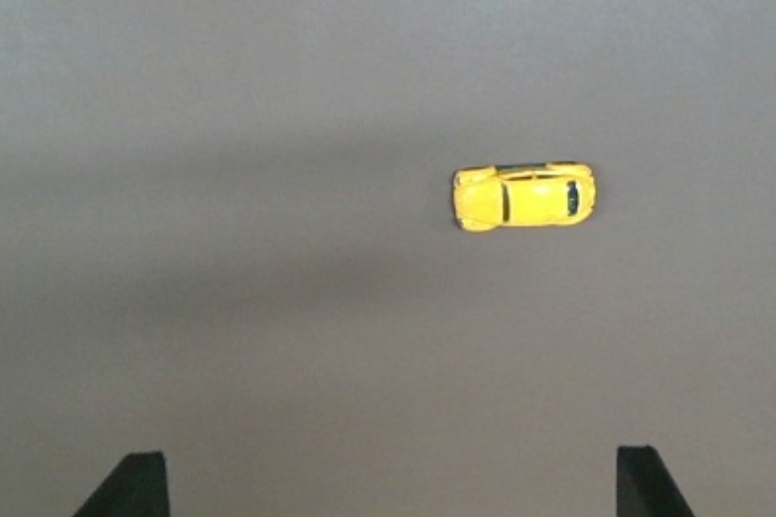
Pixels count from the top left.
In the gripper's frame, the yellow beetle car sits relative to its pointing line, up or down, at 0.5 cm up.
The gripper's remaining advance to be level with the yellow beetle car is 39.9 cm.
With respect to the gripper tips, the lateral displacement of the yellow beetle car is 7.7 cm right.
